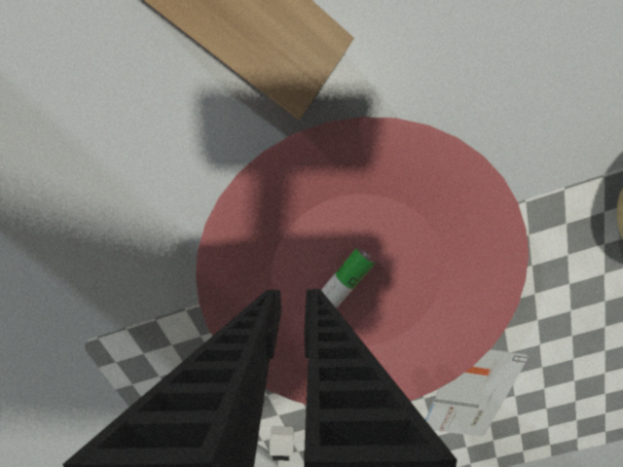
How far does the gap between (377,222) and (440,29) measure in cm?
10.2

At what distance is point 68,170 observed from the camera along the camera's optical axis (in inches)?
6.82

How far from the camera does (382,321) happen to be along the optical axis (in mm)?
208

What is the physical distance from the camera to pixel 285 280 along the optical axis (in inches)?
7.70

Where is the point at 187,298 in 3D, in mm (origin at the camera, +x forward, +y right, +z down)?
(204, -82, 43)

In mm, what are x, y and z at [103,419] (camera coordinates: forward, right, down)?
(243, -163, 146)

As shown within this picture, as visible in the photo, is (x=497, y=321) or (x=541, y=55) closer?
(x=541, y=55)

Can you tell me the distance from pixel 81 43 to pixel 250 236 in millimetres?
126

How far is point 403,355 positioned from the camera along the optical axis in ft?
0.696

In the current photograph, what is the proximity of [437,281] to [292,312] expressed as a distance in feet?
0.315

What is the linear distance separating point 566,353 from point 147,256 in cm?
30.0

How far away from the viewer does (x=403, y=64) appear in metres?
0.157

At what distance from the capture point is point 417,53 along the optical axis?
0.510 feet

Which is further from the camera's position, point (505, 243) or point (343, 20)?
point (505, 243)

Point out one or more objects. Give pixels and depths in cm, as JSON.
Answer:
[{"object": "plate", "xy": [388, 212], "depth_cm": 18.1}, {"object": "plug", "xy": [281, 443], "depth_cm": 24.3}, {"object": "card", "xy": [476, 394], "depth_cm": 23.8}, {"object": "battery", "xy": [348, 276], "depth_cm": 18.0}, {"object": "block", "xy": [267, 43], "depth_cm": 12.5}]

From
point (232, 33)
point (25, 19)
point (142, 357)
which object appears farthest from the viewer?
point (142, 357)

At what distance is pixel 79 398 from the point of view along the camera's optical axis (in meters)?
0.234

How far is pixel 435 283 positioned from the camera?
198 millimetres
